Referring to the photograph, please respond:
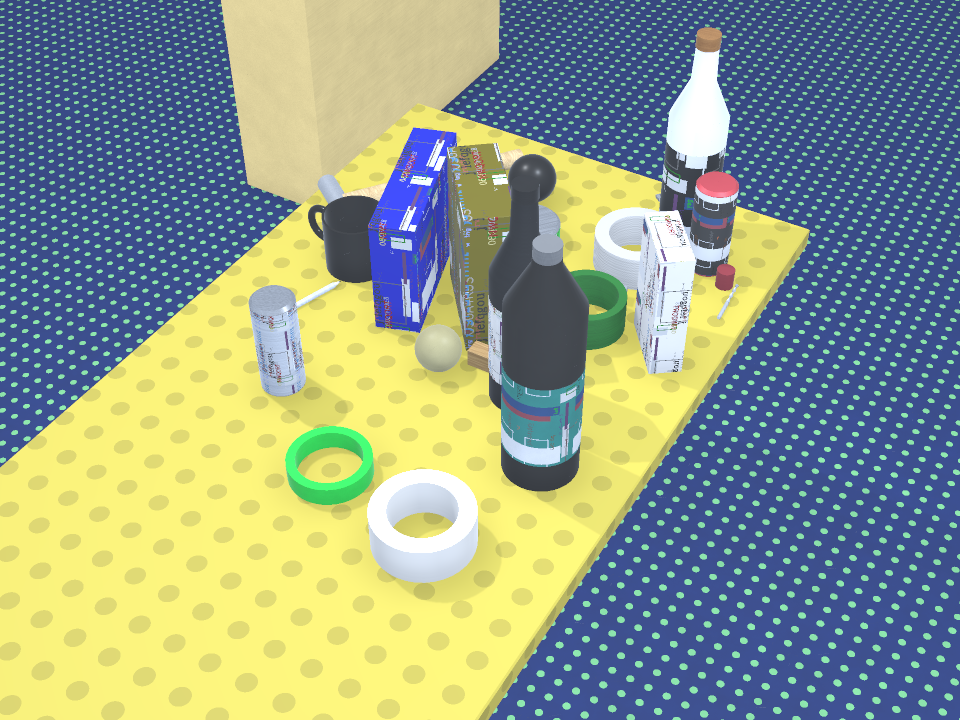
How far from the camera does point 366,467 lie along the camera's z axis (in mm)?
1500

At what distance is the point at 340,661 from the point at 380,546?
0.125 metres

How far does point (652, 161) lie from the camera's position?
3.059 m

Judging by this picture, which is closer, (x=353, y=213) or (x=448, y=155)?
(x=448, y=155)

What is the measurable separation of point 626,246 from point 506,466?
0.446 m

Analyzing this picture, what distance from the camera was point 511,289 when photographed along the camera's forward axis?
53.96 inches

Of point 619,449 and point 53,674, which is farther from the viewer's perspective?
point 619,449

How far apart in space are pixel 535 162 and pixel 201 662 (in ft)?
2.747

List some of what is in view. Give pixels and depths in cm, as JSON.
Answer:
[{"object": "cylinder", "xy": [725, 277], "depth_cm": 174.0}, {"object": "bottle", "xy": [543, 371], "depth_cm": 138.1}]

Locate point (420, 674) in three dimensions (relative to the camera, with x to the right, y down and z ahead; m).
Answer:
(-0.058, 0.306, 1.332)

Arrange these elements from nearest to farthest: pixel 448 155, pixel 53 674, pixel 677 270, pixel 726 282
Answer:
pixel 53 674, pixel 677 270, pixel 448 155, pixel 726 282

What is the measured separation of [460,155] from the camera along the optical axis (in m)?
1.632

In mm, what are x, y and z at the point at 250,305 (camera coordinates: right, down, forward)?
(-258, -61, 1536)

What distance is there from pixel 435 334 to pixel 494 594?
34.9 centimetres

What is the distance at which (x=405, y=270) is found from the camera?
163.3 cm

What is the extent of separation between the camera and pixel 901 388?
2520 mm

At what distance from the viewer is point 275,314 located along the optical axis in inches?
60.07

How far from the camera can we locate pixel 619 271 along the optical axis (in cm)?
174.5
